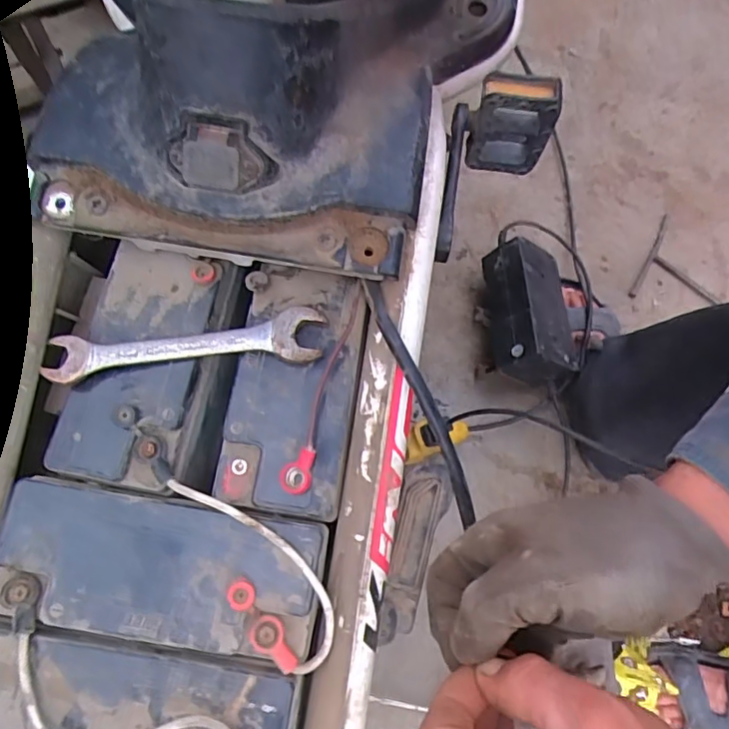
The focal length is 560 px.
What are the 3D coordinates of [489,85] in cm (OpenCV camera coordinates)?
(9.0, -20.1, 40.5)

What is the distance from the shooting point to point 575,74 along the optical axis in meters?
1.033

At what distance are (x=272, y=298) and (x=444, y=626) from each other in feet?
0.681

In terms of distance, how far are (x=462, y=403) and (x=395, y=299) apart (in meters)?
0.444

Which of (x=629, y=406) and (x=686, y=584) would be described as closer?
(x=686, y=584)

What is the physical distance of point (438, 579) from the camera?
0.972ft

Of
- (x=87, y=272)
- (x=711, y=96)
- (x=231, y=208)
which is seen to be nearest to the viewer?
(x=231, y=208)

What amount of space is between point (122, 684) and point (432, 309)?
0.611 metres

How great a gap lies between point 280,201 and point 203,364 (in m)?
0.108

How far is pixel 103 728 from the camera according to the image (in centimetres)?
28.0

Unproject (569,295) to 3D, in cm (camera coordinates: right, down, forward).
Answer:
(29.2, -9.9, 79.7)

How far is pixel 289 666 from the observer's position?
0.293 m

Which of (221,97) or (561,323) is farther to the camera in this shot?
(561,323)

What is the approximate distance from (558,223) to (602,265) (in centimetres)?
9.6

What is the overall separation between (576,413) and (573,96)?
62.2cm

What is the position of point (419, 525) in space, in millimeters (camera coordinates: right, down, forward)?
(37, 107, 371)

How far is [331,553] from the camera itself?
12.79 inches

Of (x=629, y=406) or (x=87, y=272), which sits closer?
(x=87, y=272)

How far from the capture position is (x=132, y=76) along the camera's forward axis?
336mm

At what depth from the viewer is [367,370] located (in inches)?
13.21

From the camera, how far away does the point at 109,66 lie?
0.346 meters

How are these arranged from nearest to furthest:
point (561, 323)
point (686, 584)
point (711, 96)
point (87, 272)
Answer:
point (686, 584), point (87, 272), point (561, 323), point (711, 96)

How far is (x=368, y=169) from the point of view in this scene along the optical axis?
0.329 metres
